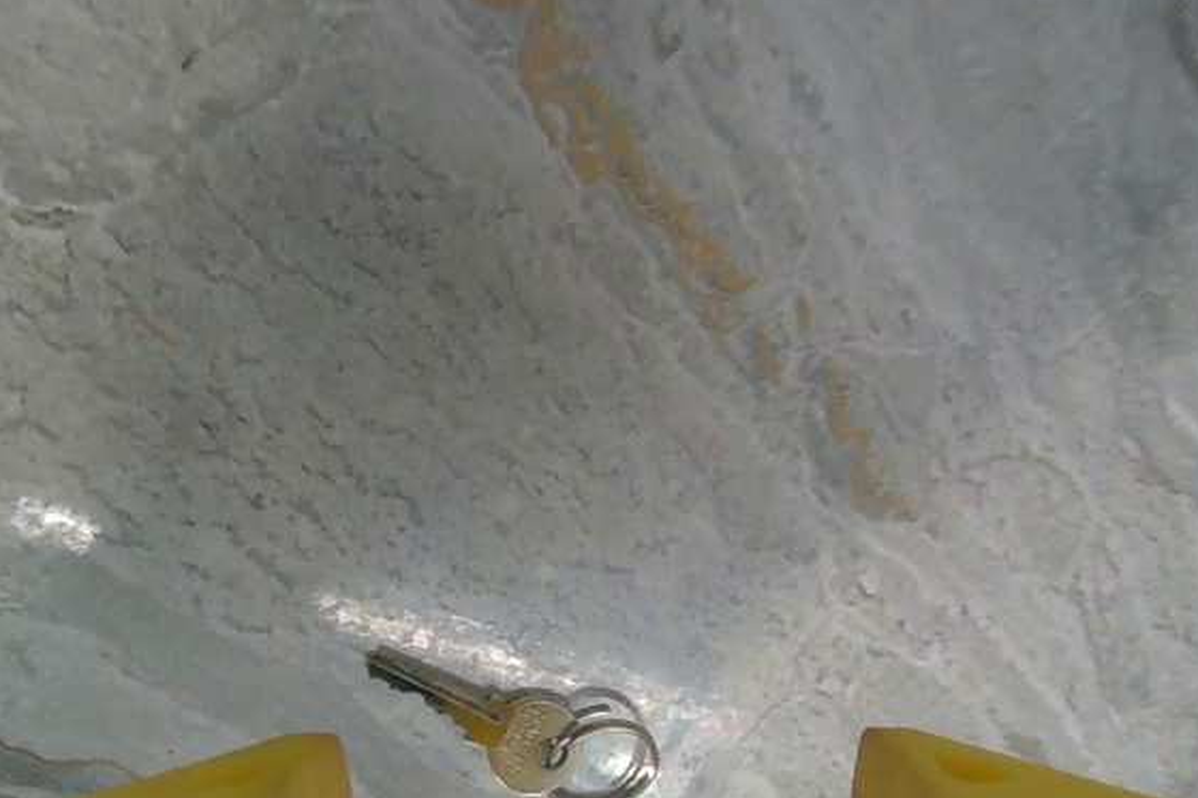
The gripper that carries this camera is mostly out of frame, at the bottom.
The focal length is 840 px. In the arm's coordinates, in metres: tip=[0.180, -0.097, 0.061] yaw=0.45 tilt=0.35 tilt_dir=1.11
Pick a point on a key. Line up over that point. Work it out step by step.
Key: pixel (501, 719)
Going straight down, the gripper lands at: (515, 610)
Gap right in the picture ≈ -0.003 m
Gap up in the picture ≈ -0.020 m
Picture right, in the arm's axes = (cos(yaw), sin(yaw)) = (cos(0.45), sin(0.45)) = (0.900, 0.435)
Picture up, in the arm's axes = (-sin(yaw), cos(yaw)) = (-0.435, 0.900)
Move = gap right * picture right + gap up * picture up = -0.003 * (0.900, 0.435) + (-0.020) * (-0.435, 0.900) = (0.006, -0.019) m
New position = tip + move = (0.180, -0.097) + (0.006, -0.019) = (0.186, -0.116) m
Length of the move = sqrt(0.006^2 + (-0.019)^2) = 0.01992 m
Lined up before the move (within 0.02 m)? 0.01992 < 0.02, so yes
